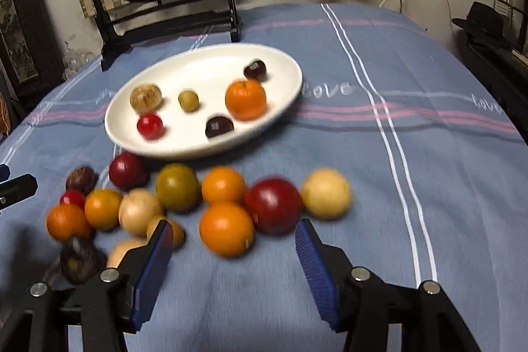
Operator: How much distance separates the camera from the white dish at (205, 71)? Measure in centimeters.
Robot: 38.9
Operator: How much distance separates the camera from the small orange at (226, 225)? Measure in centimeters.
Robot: 16.7
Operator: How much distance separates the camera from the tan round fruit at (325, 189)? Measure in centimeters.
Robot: 17.1
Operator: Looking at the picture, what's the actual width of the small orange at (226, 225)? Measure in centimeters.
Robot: 3.9
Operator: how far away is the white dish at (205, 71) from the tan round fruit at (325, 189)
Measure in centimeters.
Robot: 29.4
